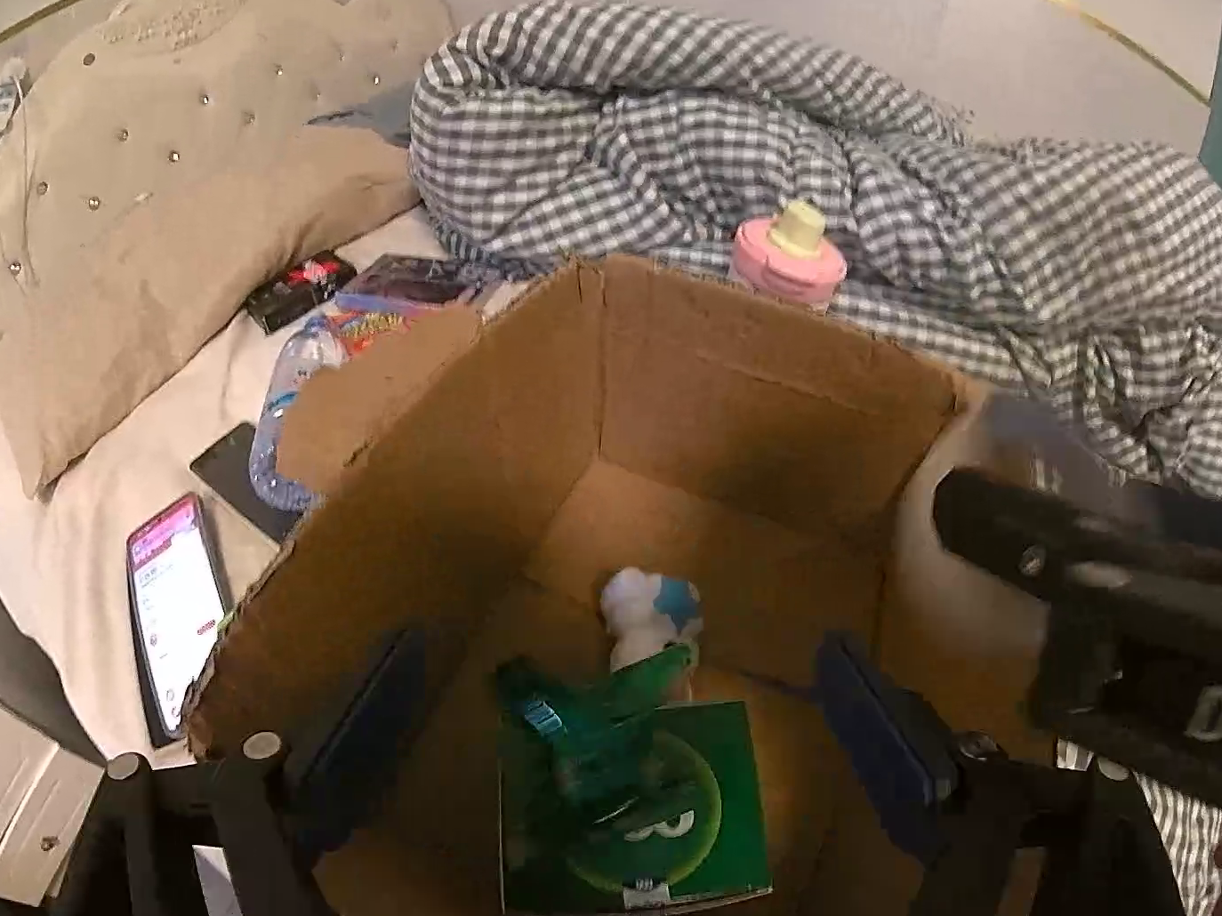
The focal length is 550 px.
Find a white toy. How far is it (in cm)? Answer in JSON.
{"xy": [650, 612], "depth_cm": 23.9}
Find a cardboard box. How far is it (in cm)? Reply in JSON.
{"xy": [646, 415], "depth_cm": 31.7}
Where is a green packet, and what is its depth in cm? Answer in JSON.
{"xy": [700, 861], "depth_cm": 14.5}
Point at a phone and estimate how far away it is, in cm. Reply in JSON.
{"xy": [176, 596], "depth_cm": 25.7}
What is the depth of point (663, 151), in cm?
42.7
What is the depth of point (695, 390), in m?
0.289
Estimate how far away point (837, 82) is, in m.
0.386
